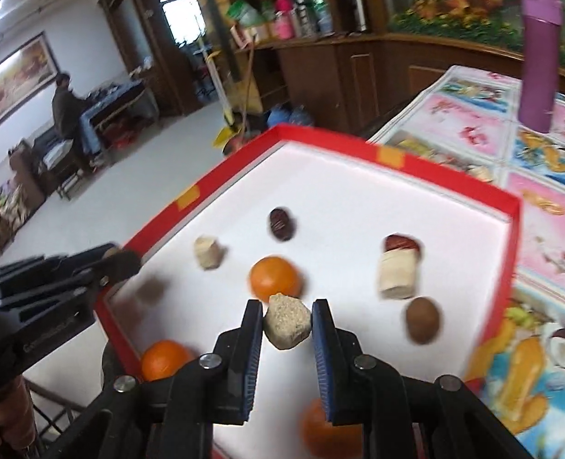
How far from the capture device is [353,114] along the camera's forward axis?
4.726 ft

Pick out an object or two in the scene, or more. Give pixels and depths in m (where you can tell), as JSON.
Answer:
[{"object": "bench", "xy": [564, 220]}, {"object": "orange", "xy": [275, 276], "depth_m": 0.167}]

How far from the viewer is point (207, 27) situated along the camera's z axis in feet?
5.709

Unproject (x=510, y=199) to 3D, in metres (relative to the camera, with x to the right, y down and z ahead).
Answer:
(0.180, -0.025, 0.169)

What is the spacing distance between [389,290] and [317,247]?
0.068 metres

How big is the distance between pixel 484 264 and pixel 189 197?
0.838 feet

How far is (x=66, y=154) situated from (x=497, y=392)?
3678mm

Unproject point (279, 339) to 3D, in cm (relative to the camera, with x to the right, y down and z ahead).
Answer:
(-0.1, 4.5, 11.0)

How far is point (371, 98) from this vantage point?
135.1 cm

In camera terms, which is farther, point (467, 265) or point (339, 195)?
point (339, 195)

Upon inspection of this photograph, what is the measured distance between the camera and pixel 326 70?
1.305m

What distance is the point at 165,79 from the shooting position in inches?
119.60

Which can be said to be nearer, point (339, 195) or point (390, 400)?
point (390, 400)

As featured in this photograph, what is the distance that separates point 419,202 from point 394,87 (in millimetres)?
1347

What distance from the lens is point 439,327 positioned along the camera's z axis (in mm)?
133

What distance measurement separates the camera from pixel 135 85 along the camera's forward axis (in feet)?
9.325

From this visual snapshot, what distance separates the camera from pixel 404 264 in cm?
15.6

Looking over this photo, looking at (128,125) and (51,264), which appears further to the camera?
(128,125)
